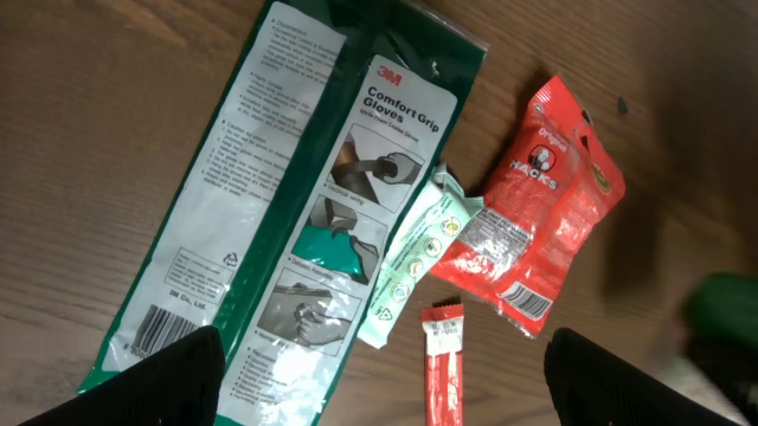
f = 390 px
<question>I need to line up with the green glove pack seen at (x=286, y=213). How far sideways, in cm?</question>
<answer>Left 5.6 centimeters</answer>
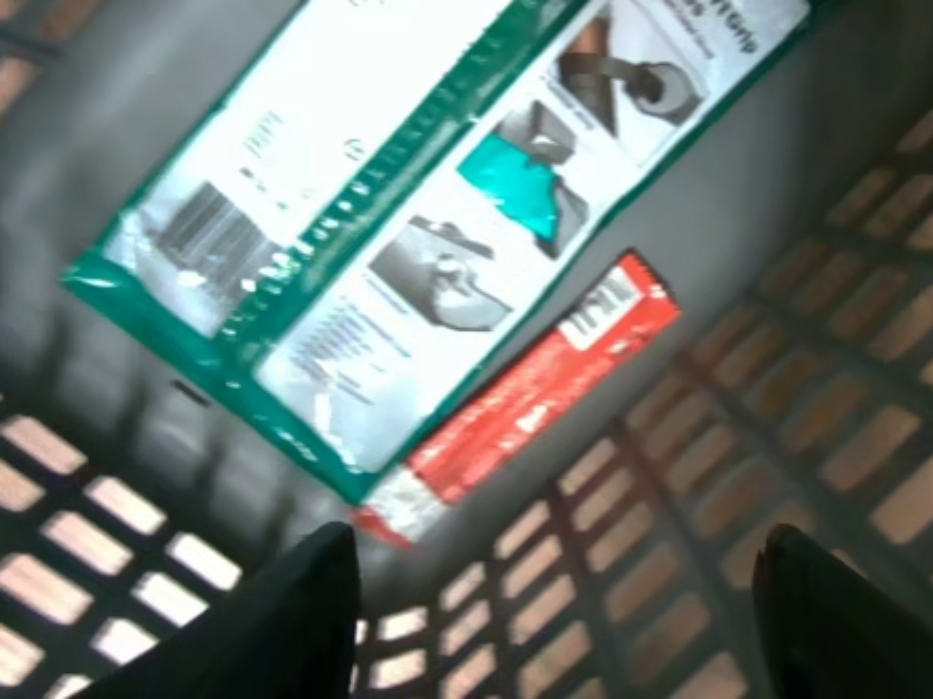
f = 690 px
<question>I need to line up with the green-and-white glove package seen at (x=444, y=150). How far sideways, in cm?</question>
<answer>Left 3.8 centimeters</answer>
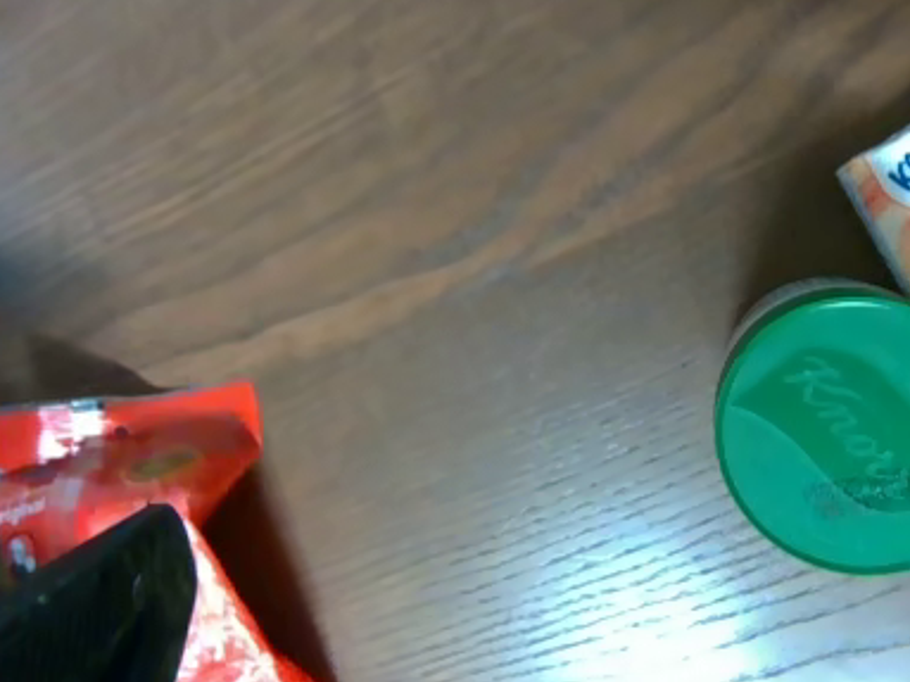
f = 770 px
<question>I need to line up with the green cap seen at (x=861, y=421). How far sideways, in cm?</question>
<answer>Right 6.7 centimeters</answer>
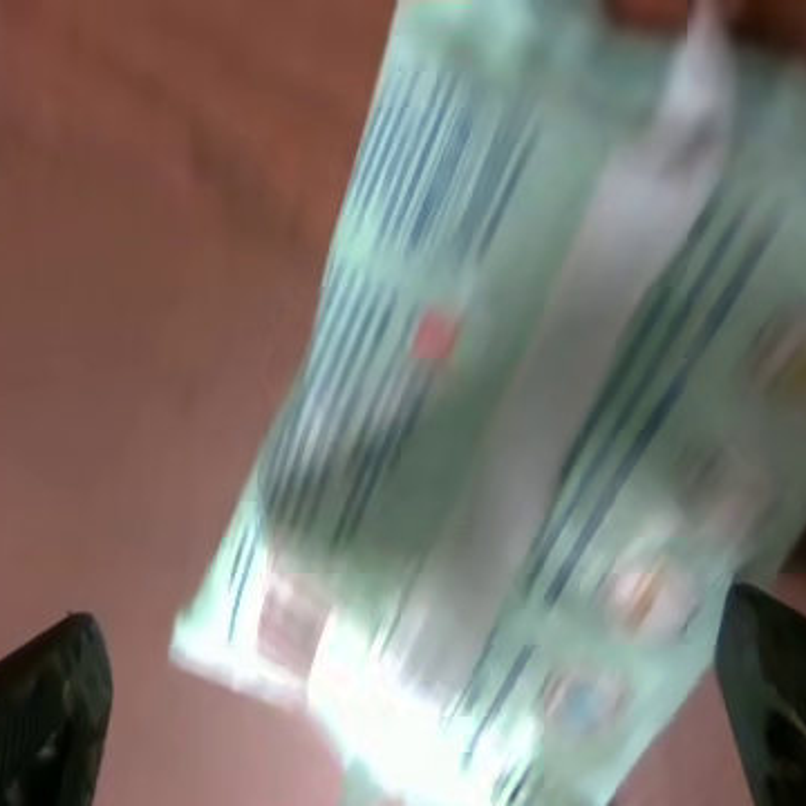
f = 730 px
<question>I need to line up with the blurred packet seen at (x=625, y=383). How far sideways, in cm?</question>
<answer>Right 3.4 centimeters</answer>
